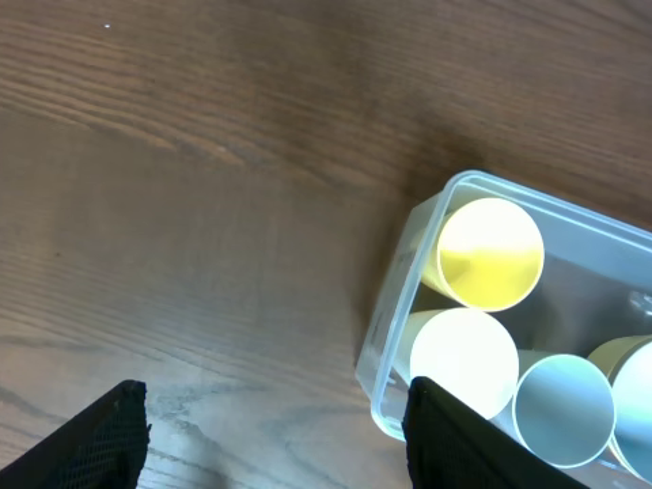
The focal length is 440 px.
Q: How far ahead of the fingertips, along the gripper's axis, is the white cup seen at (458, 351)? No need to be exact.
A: 17 cm
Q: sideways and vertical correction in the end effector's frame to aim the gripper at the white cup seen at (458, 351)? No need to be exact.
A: Right by 13 cm, down by 12 cm
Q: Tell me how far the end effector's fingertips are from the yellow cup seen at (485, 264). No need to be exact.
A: 28 cm
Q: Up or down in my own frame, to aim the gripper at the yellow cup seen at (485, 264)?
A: Down
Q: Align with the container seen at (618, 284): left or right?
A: Right
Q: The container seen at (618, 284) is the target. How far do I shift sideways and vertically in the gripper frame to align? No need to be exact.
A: Right by 32 cm, down by 13 cm
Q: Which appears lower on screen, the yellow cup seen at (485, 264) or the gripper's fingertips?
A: The gripper's fingertips
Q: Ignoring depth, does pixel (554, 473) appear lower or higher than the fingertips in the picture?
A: Lower
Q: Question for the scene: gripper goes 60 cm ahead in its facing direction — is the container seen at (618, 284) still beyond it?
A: No
